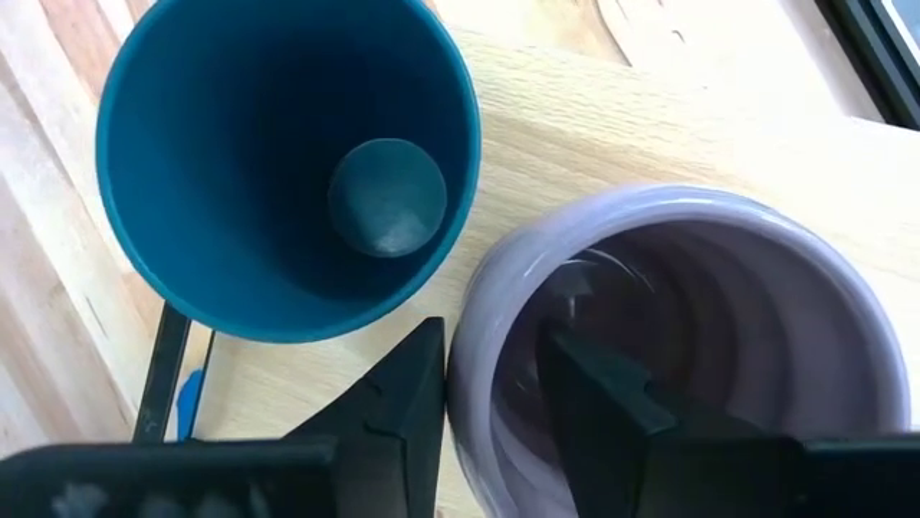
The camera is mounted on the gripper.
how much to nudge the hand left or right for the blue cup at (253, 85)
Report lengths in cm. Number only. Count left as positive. 6.5
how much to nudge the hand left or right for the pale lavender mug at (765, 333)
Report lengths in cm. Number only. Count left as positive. -7.0
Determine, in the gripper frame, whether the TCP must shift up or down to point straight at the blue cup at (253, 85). up
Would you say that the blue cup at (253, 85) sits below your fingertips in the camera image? no
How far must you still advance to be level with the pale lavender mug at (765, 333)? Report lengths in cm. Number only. 1.1
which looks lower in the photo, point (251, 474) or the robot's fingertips point (251, 474)
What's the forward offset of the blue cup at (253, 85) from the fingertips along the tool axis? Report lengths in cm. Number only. 3.7
